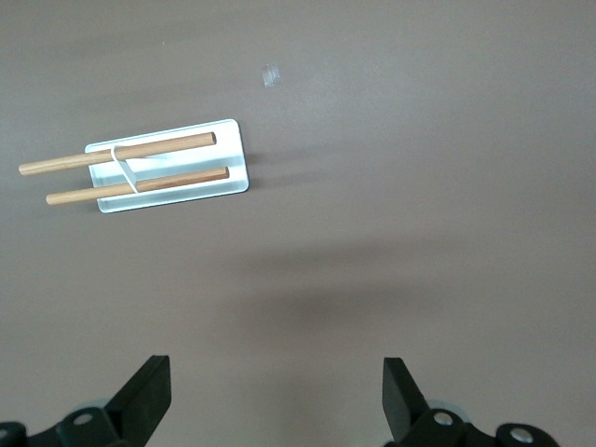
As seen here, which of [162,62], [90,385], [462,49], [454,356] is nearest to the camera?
[462,49]

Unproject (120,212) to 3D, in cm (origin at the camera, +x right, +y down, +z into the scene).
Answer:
(-28.2, -2.3, 56.2)

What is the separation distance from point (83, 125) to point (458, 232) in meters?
0.584

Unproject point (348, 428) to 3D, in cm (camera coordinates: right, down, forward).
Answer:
(7.9, 33.3, 59.2)

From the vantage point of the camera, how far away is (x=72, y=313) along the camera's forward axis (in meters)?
0.599

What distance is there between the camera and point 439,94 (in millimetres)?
496

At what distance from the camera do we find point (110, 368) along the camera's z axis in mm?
611

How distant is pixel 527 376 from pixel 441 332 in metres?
0.150

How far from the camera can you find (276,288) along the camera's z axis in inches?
22.11

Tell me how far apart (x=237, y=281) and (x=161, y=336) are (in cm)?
16.4

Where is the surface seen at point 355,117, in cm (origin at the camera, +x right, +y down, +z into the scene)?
(7.7, -15.5, 51.0)

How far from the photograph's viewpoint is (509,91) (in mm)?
487

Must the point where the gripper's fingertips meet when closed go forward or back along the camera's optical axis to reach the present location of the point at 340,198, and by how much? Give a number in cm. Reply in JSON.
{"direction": "forward", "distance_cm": 36.7}

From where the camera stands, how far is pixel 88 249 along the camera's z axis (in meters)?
0.577

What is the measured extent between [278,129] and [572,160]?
41.1 cm

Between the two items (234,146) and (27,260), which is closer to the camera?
(234,146)

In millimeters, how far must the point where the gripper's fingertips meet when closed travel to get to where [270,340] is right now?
431

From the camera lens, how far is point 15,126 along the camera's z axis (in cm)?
55.3

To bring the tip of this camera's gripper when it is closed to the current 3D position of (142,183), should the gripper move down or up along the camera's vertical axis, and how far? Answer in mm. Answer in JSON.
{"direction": "up", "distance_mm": 117}

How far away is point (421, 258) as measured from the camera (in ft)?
1.756

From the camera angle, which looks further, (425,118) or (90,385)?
(90,385)

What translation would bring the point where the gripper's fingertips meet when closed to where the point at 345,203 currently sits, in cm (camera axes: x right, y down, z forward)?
(7.6, -9.8, 36.7)

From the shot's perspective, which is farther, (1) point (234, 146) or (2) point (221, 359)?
(2) point (221, 359)

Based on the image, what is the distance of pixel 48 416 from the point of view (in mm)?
637

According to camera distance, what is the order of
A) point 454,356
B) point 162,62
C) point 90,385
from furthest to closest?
point 90,385
point 454,356
point 162,62

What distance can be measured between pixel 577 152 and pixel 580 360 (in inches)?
12.27

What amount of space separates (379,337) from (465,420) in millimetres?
197
